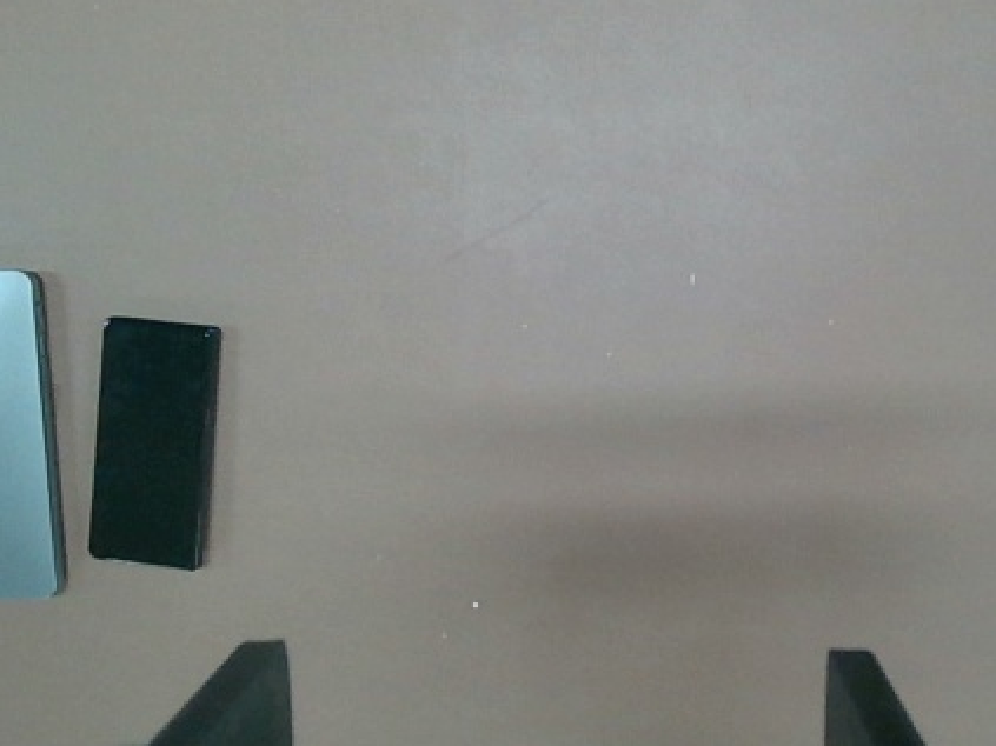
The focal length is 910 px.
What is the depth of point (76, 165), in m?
0.57
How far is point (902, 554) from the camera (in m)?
0.58
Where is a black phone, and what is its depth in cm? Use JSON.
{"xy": [158, 387], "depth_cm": 56.7}
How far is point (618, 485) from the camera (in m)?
0.58
